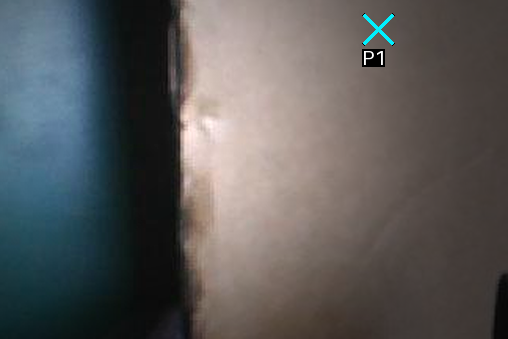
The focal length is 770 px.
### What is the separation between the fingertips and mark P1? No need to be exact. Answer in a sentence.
I'd put it at 2 in.

